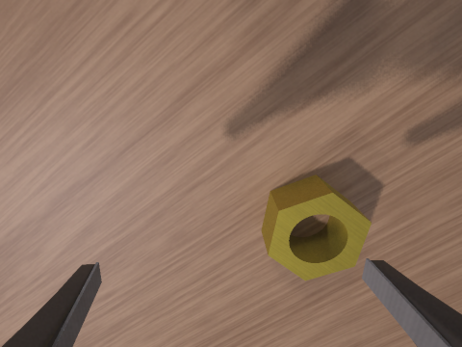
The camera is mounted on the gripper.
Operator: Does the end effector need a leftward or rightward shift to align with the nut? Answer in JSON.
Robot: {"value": "right"}
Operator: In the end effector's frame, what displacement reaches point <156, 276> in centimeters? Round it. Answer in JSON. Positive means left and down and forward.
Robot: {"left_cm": 3, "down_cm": 5, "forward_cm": 6}
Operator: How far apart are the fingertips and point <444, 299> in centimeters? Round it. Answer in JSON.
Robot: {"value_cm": 15}
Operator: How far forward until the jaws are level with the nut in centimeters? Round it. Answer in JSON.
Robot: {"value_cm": 5}
